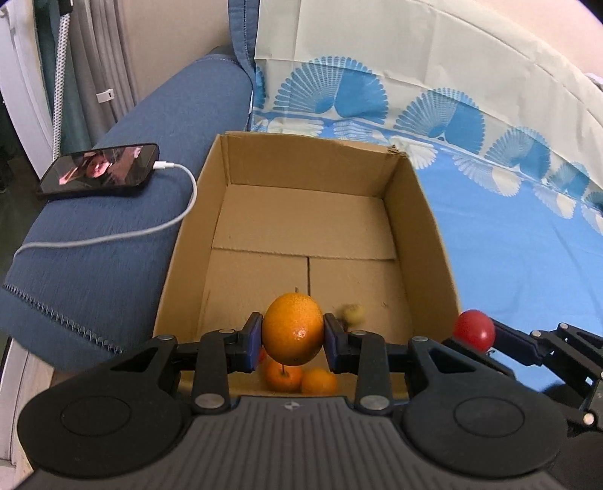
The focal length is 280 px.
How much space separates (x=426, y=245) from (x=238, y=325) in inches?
9.71

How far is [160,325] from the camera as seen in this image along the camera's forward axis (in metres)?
0.214

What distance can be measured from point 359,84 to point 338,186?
312 mm

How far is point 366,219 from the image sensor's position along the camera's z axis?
0.433 m

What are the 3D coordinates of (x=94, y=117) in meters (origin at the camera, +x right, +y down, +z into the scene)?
(-0.552, -0.372, 0.562)

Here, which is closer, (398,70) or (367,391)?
(367,391)

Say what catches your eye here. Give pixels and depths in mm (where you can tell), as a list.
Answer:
- open cardboard box (437, 241): 294 mm
- phone (100, 169): 249 mm
- white charging cable (175, 221)
- blue armrest (112, 264): 217 mm
- tomato (473, 331): 141 mm
- blue patterned sheet (519, 256): 451 mm

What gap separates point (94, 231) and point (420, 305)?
372 millimetres

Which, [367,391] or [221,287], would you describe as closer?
[367,391]

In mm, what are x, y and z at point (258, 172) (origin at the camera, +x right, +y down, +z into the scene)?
(-57, -126, 432)

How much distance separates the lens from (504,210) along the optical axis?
1.731ft

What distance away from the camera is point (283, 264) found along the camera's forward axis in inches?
14.86

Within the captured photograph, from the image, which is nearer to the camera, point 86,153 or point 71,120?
point 86,153

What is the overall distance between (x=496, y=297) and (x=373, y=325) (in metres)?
0.263

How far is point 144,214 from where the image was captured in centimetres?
25.2

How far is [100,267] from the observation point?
0.686 feet

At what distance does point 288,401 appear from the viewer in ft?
0.203

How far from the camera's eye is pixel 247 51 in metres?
0.518
